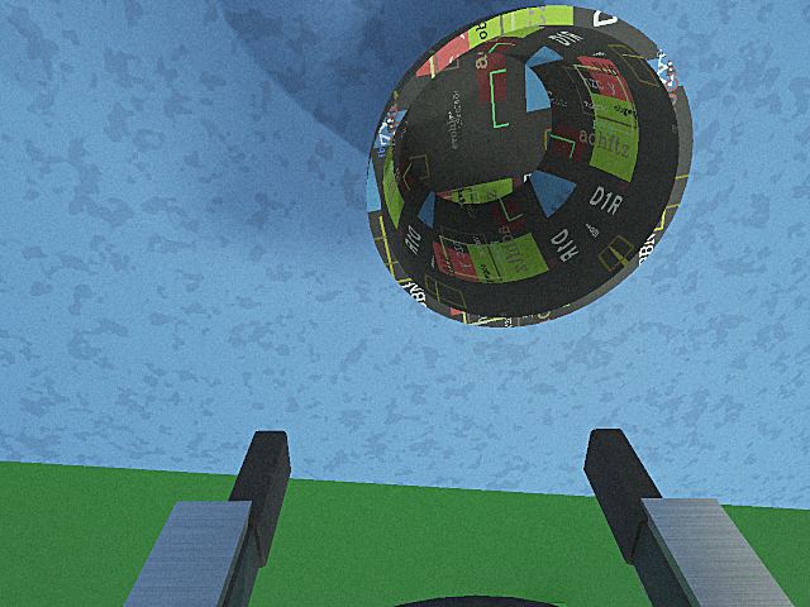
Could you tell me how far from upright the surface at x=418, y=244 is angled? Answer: About 11°.
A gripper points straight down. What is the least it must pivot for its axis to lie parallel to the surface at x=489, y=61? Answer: About 90°.
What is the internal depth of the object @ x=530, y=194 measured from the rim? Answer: About 0.064 meters.
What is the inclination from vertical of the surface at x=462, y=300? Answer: About 4°.
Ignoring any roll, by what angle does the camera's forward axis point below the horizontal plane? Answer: About 56°.
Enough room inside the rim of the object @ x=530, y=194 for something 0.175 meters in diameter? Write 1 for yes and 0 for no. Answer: 0
